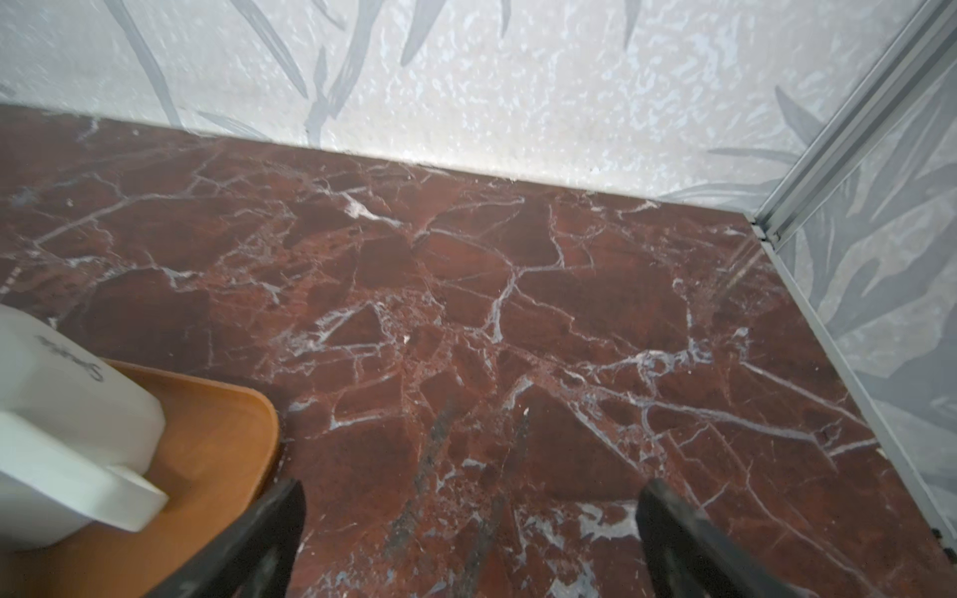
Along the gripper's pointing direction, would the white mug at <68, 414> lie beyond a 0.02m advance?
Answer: yes
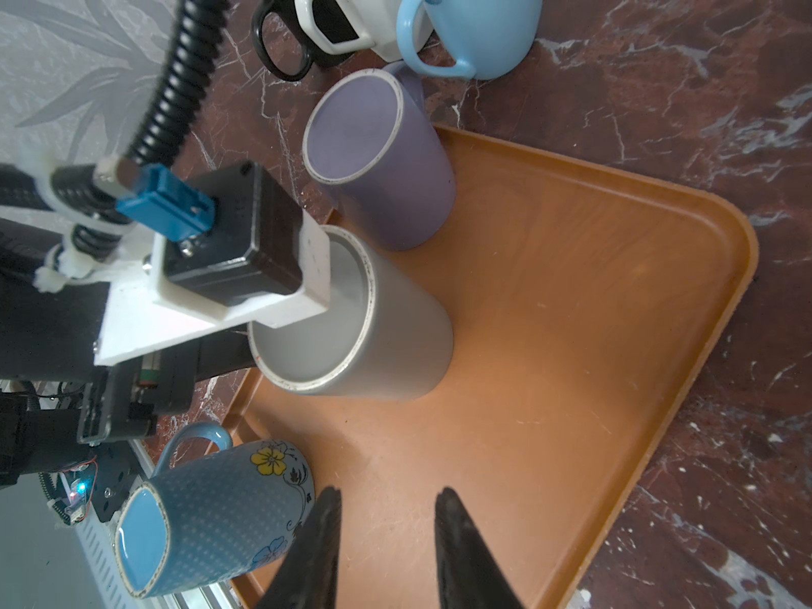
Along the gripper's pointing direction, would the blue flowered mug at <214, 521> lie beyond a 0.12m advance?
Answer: no
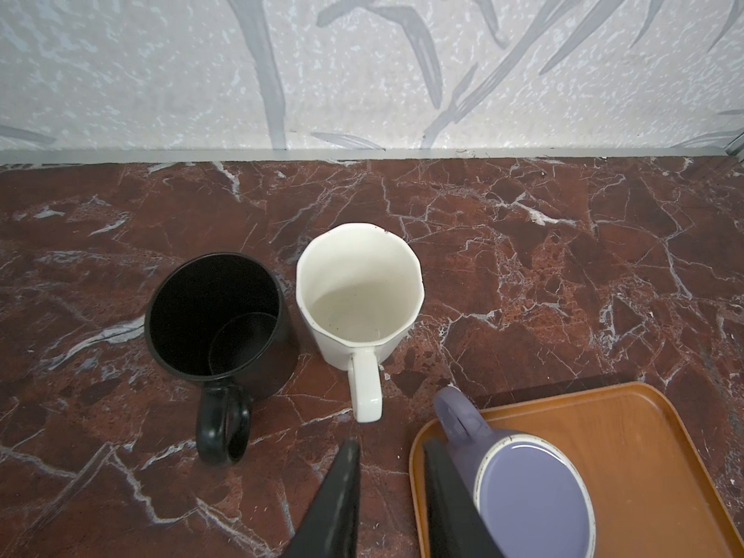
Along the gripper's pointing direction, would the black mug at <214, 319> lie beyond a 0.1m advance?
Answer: yes
